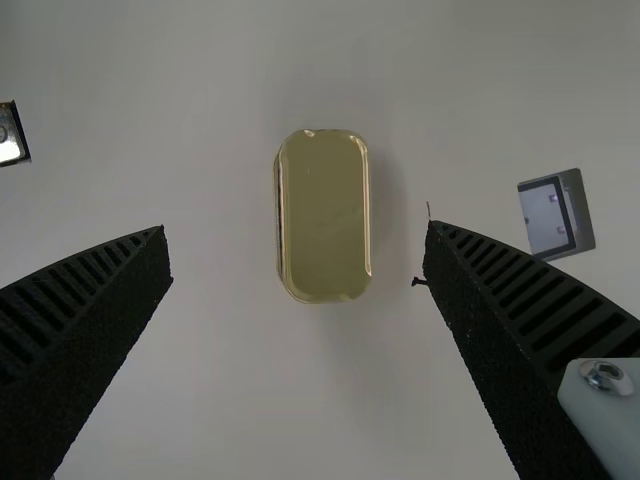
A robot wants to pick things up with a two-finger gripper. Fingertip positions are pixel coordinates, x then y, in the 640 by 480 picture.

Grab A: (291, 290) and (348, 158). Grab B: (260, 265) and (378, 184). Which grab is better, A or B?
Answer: B

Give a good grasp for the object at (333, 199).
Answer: [[259, 219], [377, 217]]

